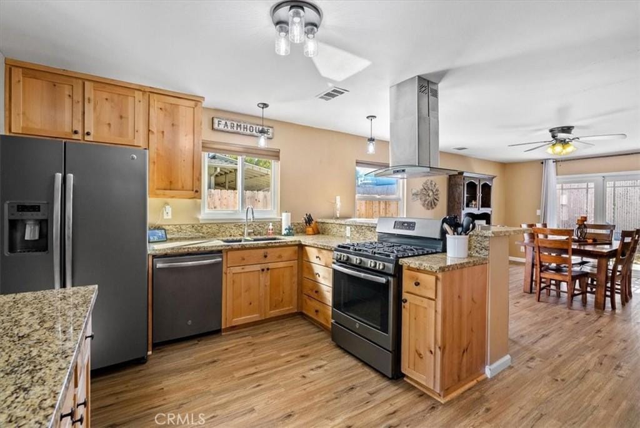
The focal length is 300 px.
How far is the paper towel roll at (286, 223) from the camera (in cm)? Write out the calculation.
Edge pixels: (286, 211), (286, 235)
True size ≈ 29.6 cm
Apparent size = 235 - 211 = 24 px
Distance = focal length * true size / apparent size = 300 * 29.6 / 24 = 370.0 cm
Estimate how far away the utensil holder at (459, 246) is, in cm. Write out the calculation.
Edge pixels: (457, 235), (457, 258)
True size ≈ 17.5 cm
Apparent size = 258 - 235 = 23 px
Distance = focal length * true size / apparent size = 300 * 17.5 / 23 = 228.3 cm
